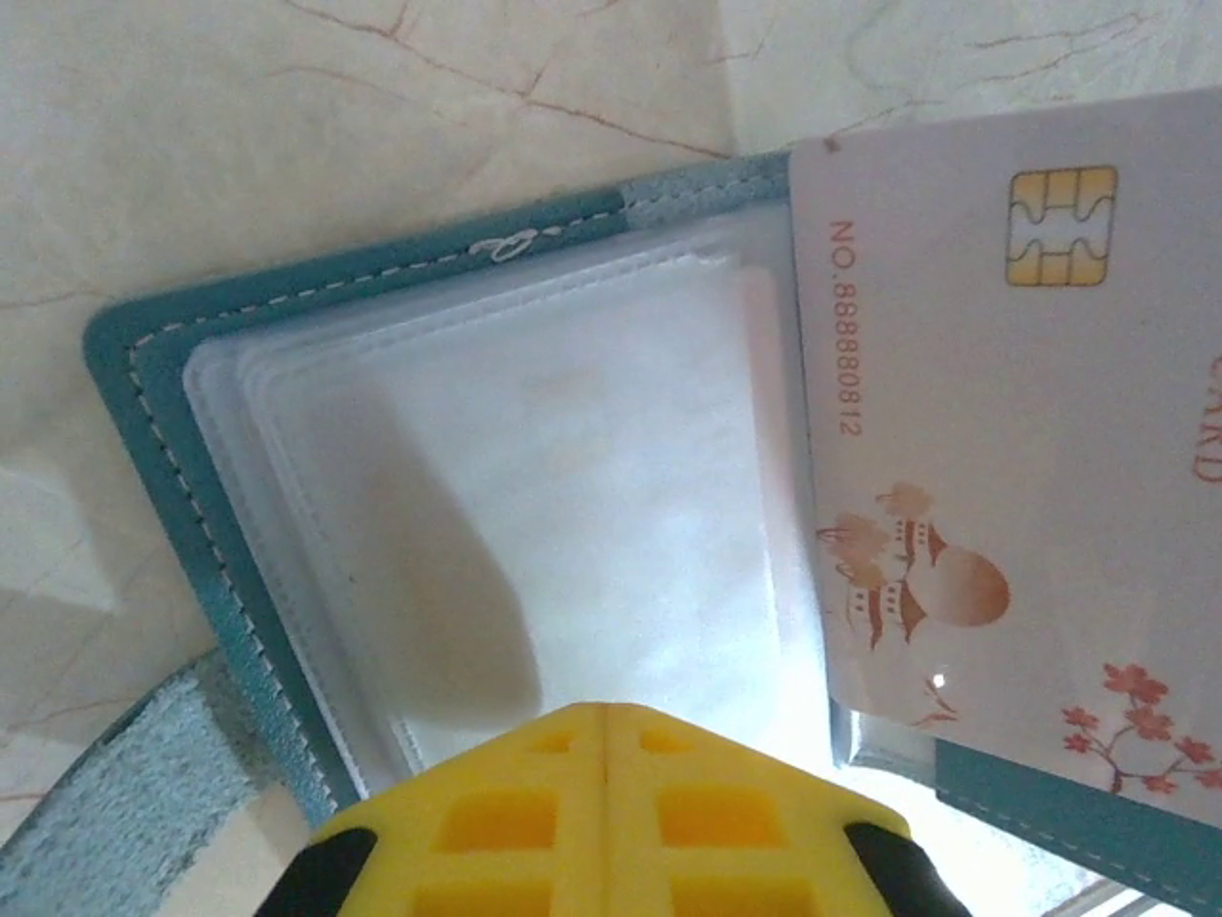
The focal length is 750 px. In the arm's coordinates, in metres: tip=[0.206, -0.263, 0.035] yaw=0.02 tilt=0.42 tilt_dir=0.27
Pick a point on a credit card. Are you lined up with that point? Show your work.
Credit card: pixel (1011, 440)
Spot straight below the gripper: (579, 702)
Error right in the picture ≈ 0.044 m
Error up in the picture ≈ 0.038 m
Picture right, in the arm's axes = (cos(yaw), sin(yaw)) = (cos(0.02), sin(0.02)) = (1.000, 0.020)
Picture up, in the arm's axes = (-sin(yaw), cos(yaw)) = (-0.020, 1.000)
Move = error right × picture right + error up × picture up = 0.044 × (1.000, 0.020) + 0.038 × (-0.020, 1.000) = (0.043, 0.039) m
Target = tip + move = (0.206, -0.263) + (0.043, 0.039) = (0.249, -0.224) m
Length of the move = √(0.043² + 0.039²) = 0.058 m
Lined up (within 0.02 m)? 0.058 ≥ 0.02, so no
